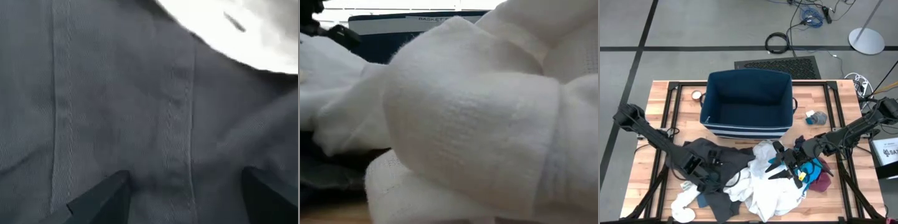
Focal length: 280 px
How far must the arm move sideways so the gripper is aligned with the grey garment near (170, 106)? Answer in centimetres. Count right as positive.
-0.7

